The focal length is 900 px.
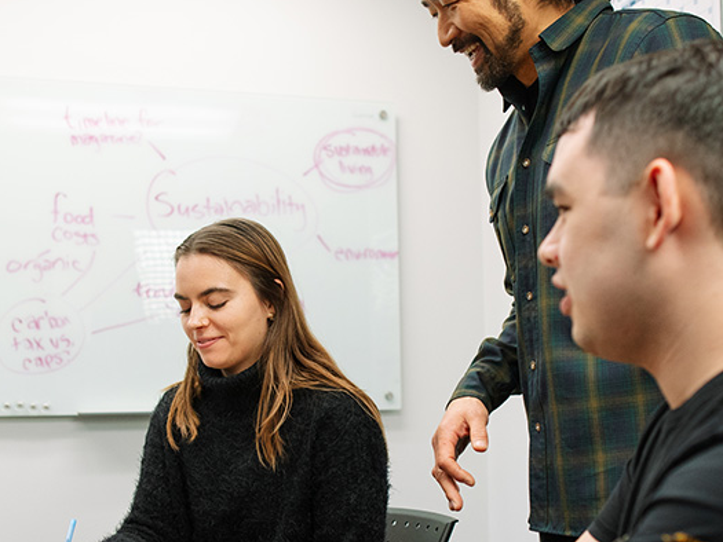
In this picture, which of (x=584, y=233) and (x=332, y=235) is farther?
(x=332, y=235)

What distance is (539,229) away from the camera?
1.42m

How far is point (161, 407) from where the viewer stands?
1957 millimetres

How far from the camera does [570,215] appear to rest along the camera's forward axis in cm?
72

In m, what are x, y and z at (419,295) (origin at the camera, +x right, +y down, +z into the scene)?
(0.21, 0.09, 3.34)

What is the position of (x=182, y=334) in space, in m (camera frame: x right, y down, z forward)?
(-0.60, 0.22, 3.02)

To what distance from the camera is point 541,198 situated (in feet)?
4.67

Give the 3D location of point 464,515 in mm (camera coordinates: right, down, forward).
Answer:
(382, 904, 3318)

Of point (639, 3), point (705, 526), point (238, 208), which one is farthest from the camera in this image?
point (238, 208)

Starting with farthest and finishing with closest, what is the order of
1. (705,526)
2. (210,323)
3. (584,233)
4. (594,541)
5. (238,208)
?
(238,208), (210,323), (594,541), (584,233), (705,526)

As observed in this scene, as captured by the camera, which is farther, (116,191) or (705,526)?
(116,191)

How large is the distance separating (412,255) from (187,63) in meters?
1.05

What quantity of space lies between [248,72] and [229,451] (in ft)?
5.87

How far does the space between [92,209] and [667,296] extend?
8.34 ft

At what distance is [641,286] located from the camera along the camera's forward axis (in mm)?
676

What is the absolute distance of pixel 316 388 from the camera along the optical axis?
1787 mm

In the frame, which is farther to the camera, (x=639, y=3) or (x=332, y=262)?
(x=332, y=262)

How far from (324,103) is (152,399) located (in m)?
1.20

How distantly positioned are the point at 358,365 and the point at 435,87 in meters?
1.11

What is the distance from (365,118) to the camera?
3294 mm

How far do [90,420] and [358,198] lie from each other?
119cm

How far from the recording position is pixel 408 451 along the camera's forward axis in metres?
3.25

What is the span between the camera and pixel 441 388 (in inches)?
131
